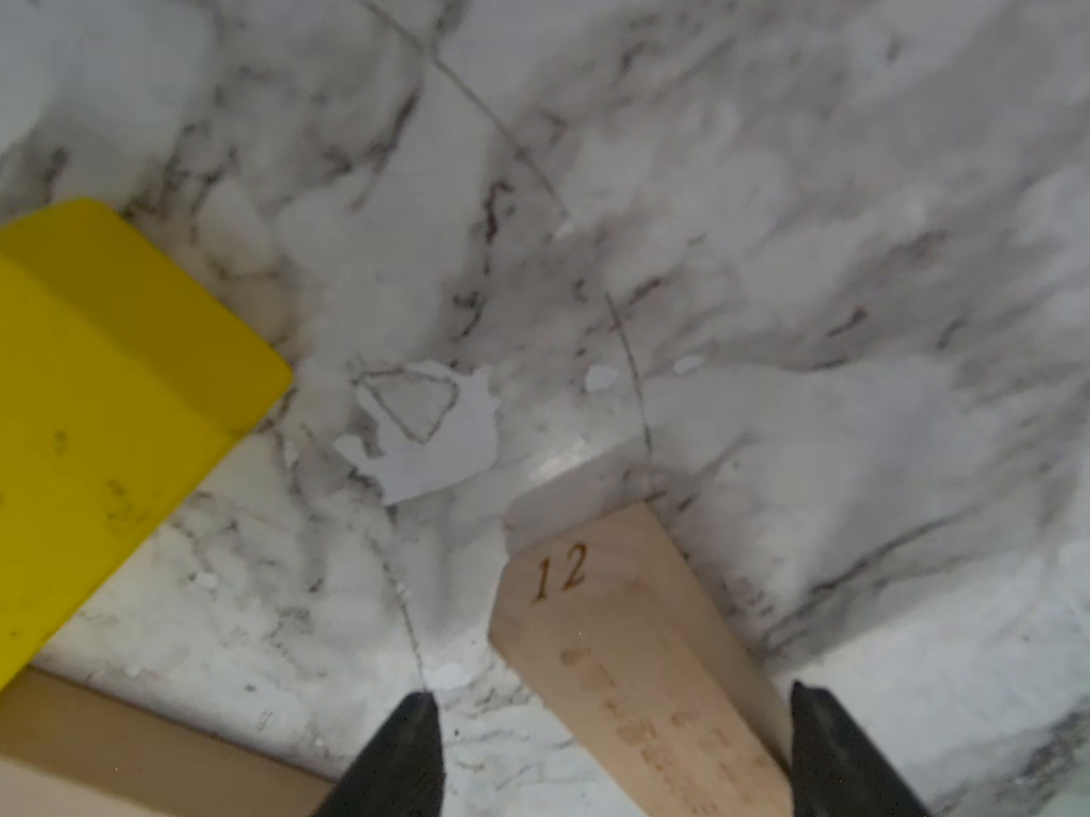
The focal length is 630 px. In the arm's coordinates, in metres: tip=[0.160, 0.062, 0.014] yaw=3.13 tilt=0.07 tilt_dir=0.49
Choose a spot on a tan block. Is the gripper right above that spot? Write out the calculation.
Tan block: at (655, 722)
Spot straight below the gripper: (608, 657)
Error right in the picture ≈ 0.007 m
Error up in the picture ≈ 0.007 m (measured parallel to the ground, though from here the point appears below the landing spot)
Picture right, in the arm's axes = (cos(yaw), sin(yaw)) = (cos(3.13), sin(3.13)) = (-1.000, 0.012)
Picture up, in the arm's axes = (-sin(yaw), cos(yaw)) = (-0.012, -1.000)
Move = error right × picture right + error up × picture up = 0.007 × (-1.000, 0.012) + 0.007 × (-0.012, -1.000) = (-0.007, -0.007) m
Goal = tip + move = (0.160, 0.062) + (-0.007, -0.007) = (0.153, 0.055) m
Length of the move = √((-0.007)² + (-0.007)²) = 0.010 m
Lined up (within 0.02 m)? 0.010 < 0.02, so yes
